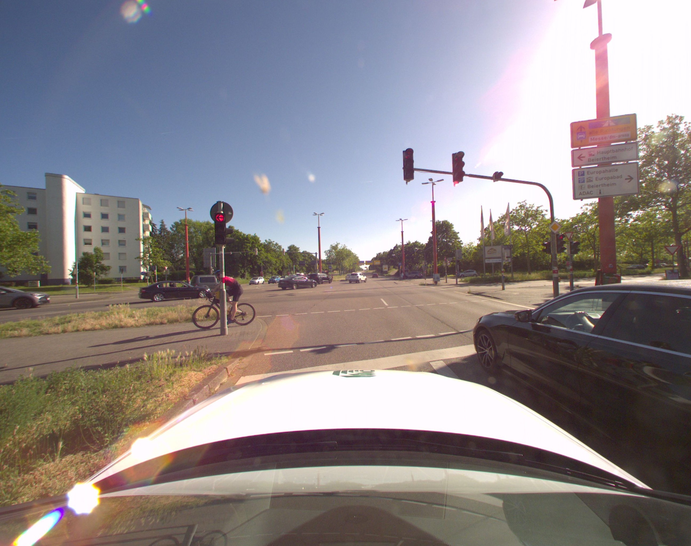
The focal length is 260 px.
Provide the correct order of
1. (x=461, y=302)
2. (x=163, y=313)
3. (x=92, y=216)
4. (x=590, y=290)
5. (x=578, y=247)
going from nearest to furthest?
1. (x=590, y=290)
2. (x=163, y=313)
3. (x=461, y=302)
4. (x=578, y=247)
5. (x=92, y=216)

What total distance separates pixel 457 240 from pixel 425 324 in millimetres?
66209

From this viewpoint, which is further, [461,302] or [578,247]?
[578,247]

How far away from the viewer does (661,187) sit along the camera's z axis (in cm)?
2181

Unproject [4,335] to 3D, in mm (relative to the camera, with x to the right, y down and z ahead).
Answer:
(-10226, 1867, 7642)

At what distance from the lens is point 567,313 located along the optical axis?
2.93 meters

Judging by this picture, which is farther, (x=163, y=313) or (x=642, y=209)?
(x=642, y=209)

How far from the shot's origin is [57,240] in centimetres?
4764

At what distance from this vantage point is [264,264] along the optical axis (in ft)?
247

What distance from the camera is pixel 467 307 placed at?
443 inches

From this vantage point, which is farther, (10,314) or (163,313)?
(10,314)

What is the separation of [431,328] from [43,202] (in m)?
76.0

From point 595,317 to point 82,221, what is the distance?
250 ft

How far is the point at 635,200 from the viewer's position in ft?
75.2

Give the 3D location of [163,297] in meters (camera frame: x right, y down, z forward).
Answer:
(-12.91, 1.76, 17.81)

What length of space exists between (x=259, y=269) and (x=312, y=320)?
75065 mm

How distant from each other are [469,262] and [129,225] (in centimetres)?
8002

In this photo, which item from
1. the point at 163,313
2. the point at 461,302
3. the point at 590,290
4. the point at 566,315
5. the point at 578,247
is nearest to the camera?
the point at 590,290

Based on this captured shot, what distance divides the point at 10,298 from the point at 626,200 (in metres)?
49.9

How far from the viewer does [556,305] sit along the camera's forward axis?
2.86 metres

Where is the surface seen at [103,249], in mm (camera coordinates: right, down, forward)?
(-51435, -4456, 53967)

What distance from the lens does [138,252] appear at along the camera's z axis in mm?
56876

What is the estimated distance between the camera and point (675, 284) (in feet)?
6.10
